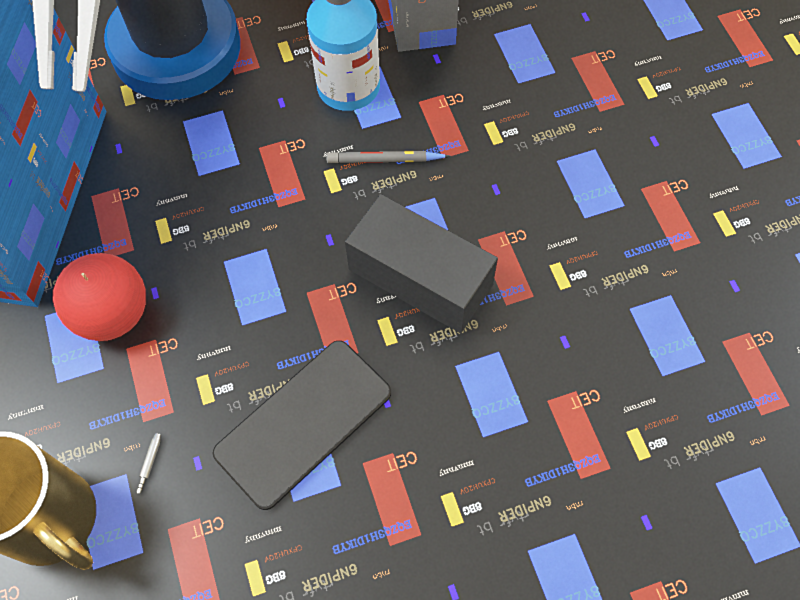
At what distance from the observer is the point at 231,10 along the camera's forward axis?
94.7cm

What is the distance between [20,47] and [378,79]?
34.4cm

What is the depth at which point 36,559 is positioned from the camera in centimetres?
71.6

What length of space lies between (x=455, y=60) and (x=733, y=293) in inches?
14.75

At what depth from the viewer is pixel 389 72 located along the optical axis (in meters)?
0.95

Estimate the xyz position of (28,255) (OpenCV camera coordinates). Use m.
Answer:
(-0.336, -0.040, 0.810)

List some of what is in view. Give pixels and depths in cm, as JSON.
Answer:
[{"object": "mug", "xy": [52, 512], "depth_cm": 67.4}, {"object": "box", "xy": [420, 262], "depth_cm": 79.1}]

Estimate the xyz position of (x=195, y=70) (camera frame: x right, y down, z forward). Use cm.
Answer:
(-20.8, -23.4, 91.2)

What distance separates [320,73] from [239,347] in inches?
11.30

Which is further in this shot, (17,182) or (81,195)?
(81,195)

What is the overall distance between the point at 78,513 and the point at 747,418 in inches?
22.54

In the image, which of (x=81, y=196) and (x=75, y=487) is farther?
(x=81, y=196)

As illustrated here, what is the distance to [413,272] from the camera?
787mm

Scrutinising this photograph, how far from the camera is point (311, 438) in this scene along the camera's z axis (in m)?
0.78

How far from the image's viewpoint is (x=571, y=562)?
2.423 feet

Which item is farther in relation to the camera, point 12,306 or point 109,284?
point 12,306

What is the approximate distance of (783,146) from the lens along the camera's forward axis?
0.91 m

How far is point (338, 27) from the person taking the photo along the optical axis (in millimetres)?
830
